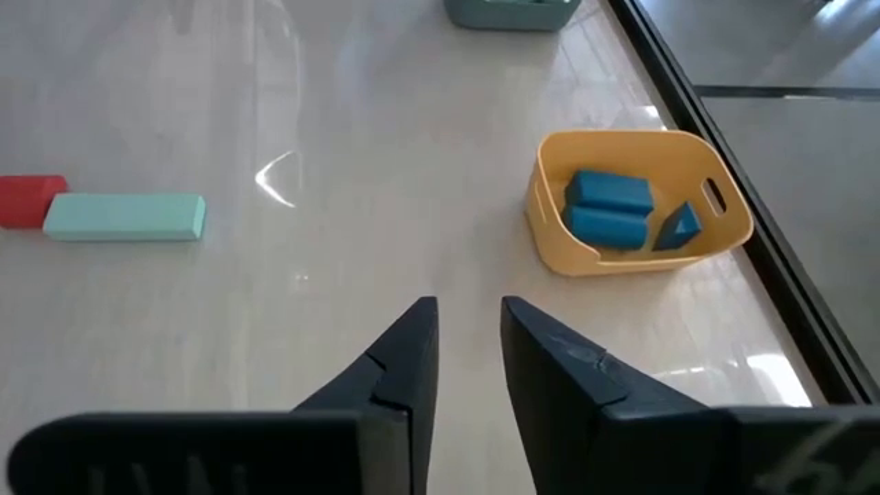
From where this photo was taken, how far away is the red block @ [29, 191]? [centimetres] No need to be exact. 29 centimetres
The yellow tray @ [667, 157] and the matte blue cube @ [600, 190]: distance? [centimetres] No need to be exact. 7 centimetres
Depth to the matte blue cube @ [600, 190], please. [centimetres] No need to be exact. 34 centimetres
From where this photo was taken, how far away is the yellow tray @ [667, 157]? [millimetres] 362 millimetres
